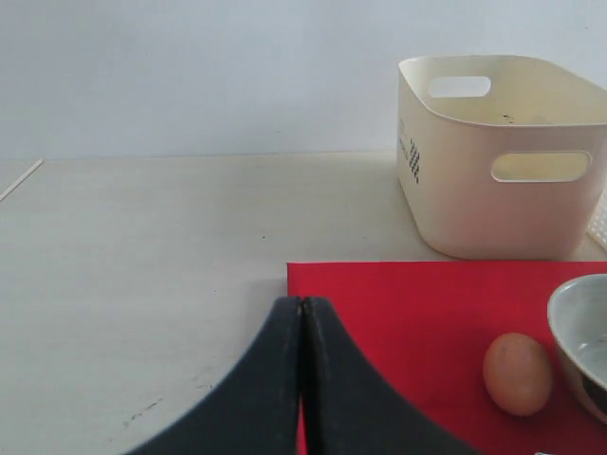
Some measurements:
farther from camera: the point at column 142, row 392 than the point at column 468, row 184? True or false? False
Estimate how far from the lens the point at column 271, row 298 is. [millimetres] 420 mm
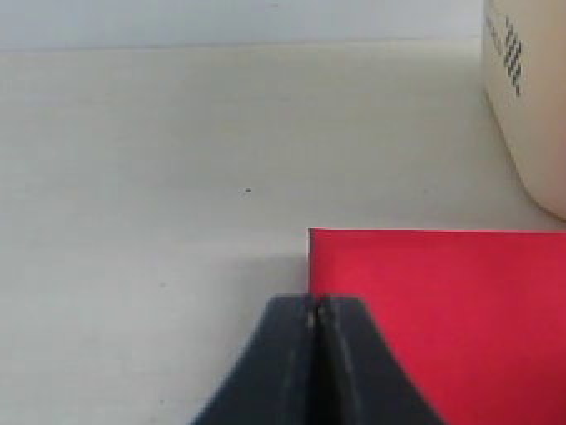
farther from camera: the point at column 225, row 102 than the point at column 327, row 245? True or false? True
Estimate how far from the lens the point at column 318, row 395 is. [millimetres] 101 mm
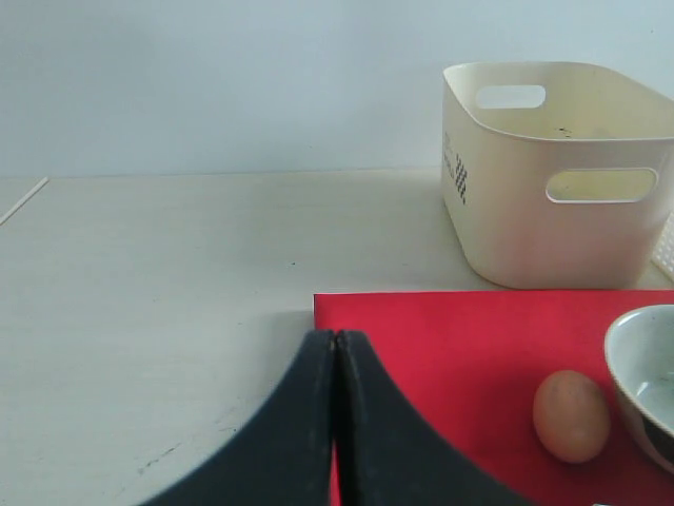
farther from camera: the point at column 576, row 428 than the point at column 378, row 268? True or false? False
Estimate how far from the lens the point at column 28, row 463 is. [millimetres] 324 mm
